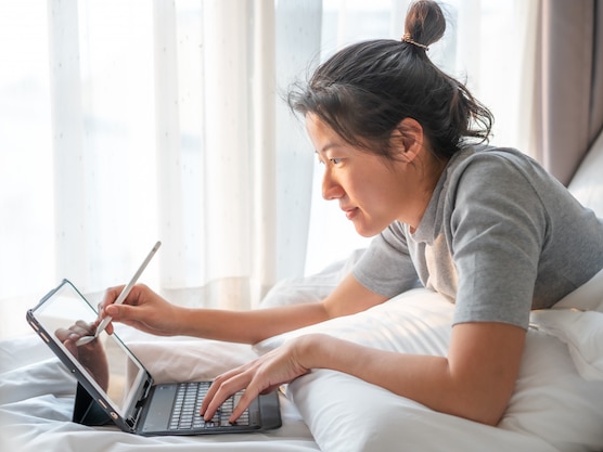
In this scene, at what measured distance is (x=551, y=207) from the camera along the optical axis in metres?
1.03

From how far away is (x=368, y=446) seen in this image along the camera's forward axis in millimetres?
833

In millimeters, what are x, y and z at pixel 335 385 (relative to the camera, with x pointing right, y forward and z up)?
(47, 970, -218)

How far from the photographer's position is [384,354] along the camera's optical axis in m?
1.00

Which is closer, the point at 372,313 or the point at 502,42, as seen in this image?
the point at 372,313

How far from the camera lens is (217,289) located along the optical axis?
1819 mm

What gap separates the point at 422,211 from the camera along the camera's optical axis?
3.74 feet

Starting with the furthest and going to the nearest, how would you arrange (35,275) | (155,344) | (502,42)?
(502,42)
(35,275)
(155,344)

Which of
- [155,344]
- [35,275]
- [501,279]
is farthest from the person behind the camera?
[35,275]

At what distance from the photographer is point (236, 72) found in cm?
172

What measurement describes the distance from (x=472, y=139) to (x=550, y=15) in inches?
32.0

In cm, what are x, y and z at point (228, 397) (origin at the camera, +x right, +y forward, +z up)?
(-11, 103, -25)

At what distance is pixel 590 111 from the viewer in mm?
1945

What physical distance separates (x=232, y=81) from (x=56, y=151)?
0.45 metres

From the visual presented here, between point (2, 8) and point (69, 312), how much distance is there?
75 centimetres

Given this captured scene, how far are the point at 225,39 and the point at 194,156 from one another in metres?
0.29

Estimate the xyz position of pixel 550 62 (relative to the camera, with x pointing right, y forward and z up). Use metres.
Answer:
(0.67, 1.91, 0.44)

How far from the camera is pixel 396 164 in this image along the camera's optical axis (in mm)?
1092

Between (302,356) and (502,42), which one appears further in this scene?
(502,42)

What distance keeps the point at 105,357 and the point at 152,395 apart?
4.2 inches

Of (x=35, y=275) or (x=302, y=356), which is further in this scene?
(x=35, y=275)

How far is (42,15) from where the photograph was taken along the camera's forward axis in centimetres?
149

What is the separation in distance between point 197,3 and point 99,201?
1.69 ft
